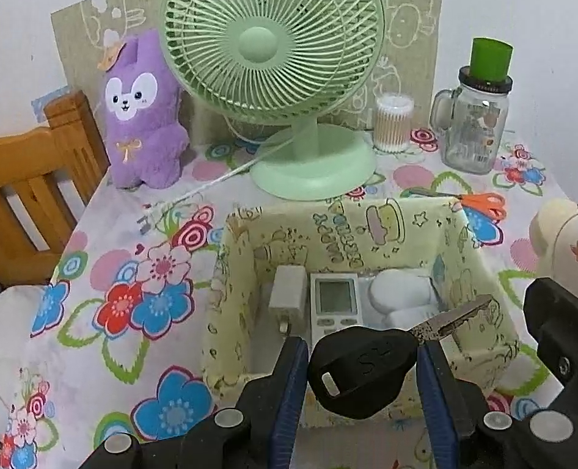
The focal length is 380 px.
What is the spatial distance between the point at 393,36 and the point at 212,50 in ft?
1.01

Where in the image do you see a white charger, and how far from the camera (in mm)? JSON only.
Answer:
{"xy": [288, 292], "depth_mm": 308}

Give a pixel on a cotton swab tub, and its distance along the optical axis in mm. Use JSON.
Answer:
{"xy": [395, 124], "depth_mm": 496}

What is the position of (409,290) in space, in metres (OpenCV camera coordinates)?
(0.106, 0.050, 0.318)

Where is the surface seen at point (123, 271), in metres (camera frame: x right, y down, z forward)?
(-0.199, 0.041, 0.415)

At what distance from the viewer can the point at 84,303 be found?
38.6 centimetres

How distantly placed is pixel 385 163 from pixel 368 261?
0.22 meters

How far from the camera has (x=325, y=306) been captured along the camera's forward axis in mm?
315

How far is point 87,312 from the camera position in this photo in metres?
0.38

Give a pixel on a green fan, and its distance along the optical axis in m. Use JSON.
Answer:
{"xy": [275, 69], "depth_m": 0.315}

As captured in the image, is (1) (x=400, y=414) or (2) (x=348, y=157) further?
(2) (x=348, y=157)

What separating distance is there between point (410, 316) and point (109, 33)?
56.1 cm

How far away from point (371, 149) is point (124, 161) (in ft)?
1.17

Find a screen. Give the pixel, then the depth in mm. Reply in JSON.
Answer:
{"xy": [333, 304], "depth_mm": 316}

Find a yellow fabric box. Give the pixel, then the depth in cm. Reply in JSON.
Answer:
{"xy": [336, 218], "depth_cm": 30.8}

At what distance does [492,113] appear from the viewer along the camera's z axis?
40.3 centimetres

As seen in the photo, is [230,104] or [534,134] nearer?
[230,104]

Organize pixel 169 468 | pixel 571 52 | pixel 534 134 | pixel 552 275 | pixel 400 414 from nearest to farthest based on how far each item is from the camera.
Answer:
pixel 169 468 < pixel 552 275 < pixel 400 414 < pixel 571 52 < pixel 534 134

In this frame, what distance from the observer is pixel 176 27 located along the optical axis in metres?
0.31

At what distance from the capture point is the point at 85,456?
0.26 meters

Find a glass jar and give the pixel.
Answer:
[477,118]

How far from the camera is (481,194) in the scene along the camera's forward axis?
44.0cm

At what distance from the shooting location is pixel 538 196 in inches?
16.81
